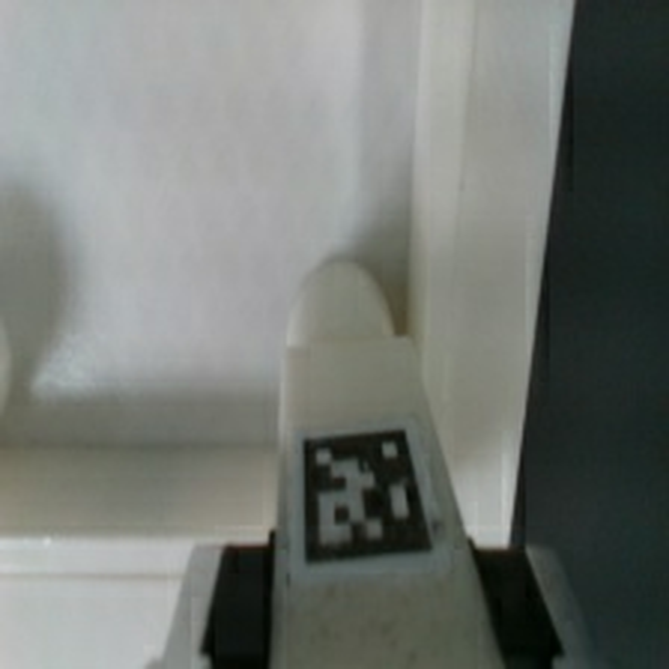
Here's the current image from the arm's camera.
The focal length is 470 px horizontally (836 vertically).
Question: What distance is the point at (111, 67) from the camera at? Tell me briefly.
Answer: Approximately 123 millimetres.

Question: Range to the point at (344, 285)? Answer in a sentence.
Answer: I'd say 133 millimetres.

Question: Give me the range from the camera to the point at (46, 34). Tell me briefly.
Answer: 121 millimetres or so.

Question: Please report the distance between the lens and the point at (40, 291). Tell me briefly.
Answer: Approximately 136 millimetres.

